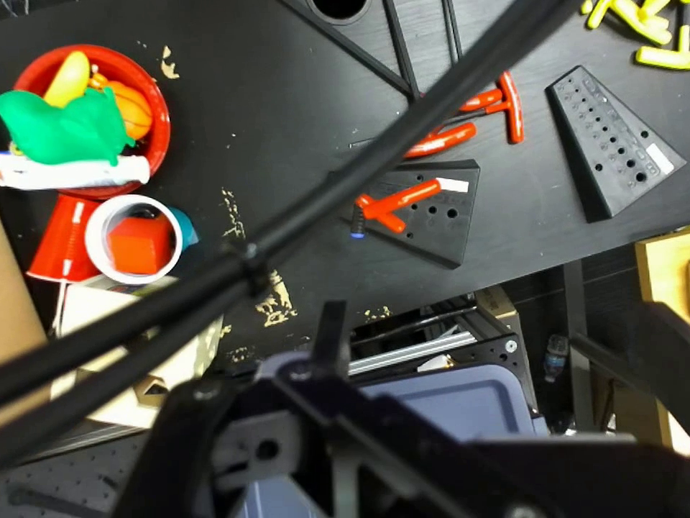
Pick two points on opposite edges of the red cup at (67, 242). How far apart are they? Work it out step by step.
Real size ≈ 10.2 cm
Opposite edges: (61, 282), (76, 196)
Apparent size = sqrt((76 - 61)^2 + (282 - 196)^2) = 87 px
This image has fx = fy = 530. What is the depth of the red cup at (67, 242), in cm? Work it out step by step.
Depth = focal length * real size / apparent size = 530 * 10.2 / 87 = 62.1 cm
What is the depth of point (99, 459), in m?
0.644
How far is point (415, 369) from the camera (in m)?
0.657
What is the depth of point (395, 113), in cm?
70.7
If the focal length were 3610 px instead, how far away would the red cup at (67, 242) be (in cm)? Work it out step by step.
Depth = focal length * real size / apparent size = 3610 * 10.2 / 87 = 423.2 cm
